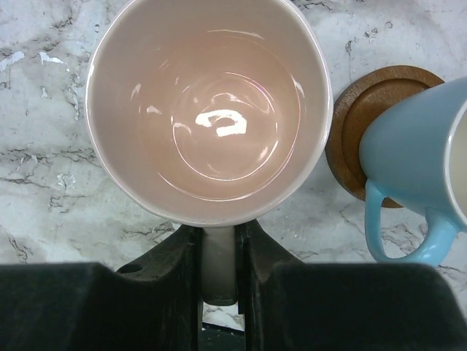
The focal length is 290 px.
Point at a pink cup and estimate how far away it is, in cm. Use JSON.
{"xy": [207, 110], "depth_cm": 13.8}
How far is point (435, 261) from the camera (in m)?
0.130
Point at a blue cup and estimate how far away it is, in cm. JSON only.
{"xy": [423, 168], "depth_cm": 13.4}
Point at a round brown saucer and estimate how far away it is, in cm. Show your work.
Pixel: (354, 131)
Edge pixels: (334, 175), (406, 66)
Apparent span = sqrt((406 - 334)**2 + (175 - 66)**2) = 131 px
Real span ~ 9.8 cm
Depth = focal length * real span / apparent span = 290 * 9.8 / 131 = 21.7 cm
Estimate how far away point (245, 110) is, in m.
0.137
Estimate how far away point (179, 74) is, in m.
0.130
